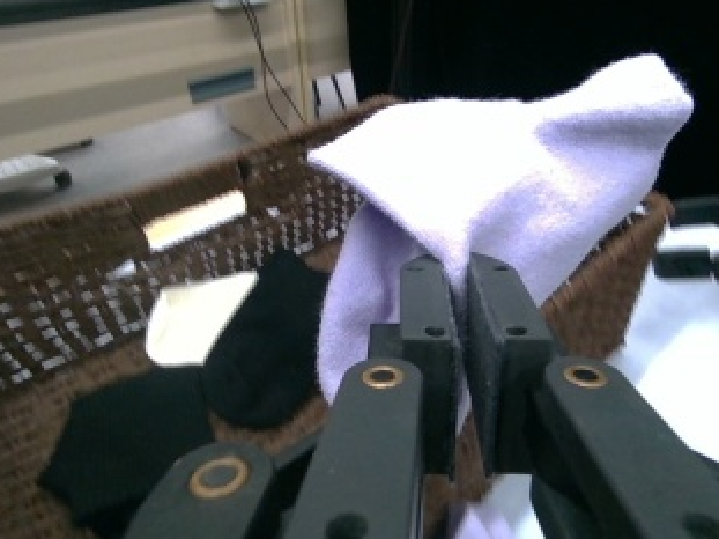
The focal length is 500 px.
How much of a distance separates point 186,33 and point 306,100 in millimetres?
452

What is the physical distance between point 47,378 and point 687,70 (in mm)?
1297

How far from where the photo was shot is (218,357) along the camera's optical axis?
0.333m

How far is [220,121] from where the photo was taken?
2.303 m

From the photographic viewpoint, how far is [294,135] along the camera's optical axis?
40.4 centimetres

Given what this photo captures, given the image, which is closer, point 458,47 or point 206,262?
point 206,262

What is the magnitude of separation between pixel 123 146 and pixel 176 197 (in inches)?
78.65

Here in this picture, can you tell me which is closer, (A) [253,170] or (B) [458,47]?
(A) [253,170]

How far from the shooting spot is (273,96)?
1.745 metres

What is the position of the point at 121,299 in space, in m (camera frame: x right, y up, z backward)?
(-0.166, -0.021, -0.366)

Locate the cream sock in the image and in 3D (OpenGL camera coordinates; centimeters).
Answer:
(195, 322), at (-11.5, -3.7, -36.4)

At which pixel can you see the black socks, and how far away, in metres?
[255, 338], 0.340 metres

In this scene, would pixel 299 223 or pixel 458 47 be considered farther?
pixel 458 47

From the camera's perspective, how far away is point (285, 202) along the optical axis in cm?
42.1

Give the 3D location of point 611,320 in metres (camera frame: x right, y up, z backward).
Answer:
(0.160, -0.032, -0.306)

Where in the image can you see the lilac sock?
[488,200]

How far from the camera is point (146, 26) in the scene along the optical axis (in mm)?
1384

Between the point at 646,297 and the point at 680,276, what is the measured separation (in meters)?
0.059

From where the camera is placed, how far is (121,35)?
1.359 meters

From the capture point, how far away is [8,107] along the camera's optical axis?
51.06 inches
